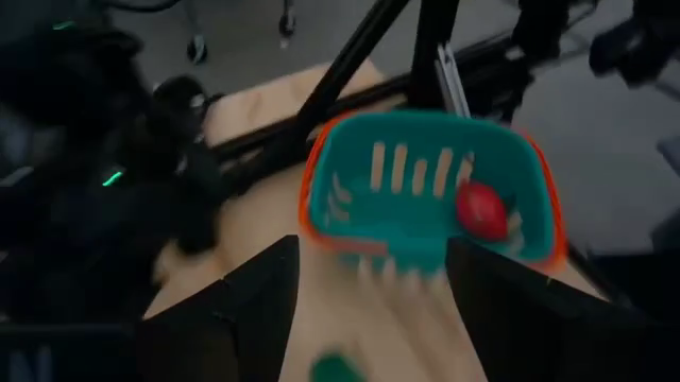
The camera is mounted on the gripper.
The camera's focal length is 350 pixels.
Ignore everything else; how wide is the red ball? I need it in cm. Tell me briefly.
That'd be about 4.9 cm.
